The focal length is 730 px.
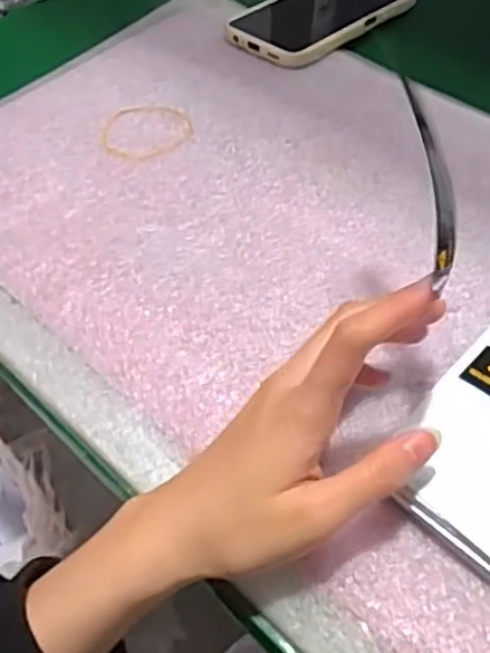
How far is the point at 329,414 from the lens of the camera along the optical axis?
0.29 m

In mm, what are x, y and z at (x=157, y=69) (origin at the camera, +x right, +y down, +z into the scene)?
(-66, -193, 531)

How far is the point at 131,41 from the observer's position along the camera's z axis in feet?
1.85

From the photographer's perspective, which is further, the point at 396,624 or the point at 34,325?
the point at 34,325

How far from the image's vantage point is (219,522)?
295mm

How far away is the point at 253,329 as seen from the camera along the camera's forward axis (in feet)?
1.25

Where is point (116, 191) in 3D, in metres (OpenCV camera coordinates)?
(-0.080, -0.086, 0.457)

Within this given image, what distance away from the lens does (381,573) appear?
31.0 centimetres

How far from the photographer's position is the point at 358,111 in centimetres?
47.9

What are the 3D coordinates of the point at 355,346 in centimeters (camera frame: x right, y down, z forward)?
(4.2, 0.6, 27.7)

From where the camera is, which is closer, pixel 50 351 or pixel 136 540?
pixel 136 540

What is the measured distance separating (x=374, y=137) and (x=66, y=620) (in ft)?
1.04

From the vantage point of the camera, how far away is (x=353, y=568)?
0.31 meters

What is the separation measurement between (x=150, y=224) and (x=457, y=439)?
0.22m

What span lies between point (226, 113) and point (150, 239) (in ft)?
0.41

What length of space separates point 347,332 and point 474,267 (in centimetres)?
16.2

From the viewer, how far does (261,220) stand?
0.44 meters

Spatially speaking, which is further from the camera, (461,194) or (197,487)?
(461,194)

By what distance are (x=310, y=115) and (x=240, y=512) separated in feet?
0.95

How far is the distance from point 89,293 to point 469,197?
23.1cm

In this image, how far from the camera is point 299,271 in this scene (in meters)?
0.41

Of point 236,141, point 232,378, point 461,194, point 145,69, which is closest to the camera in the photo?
point 232,378

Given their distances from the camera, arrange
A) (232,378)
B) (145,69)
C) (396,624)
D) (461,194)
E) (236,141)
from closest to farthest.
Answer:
(396,624) < (232,378) < (461,194) < (236,141) < (145,69)
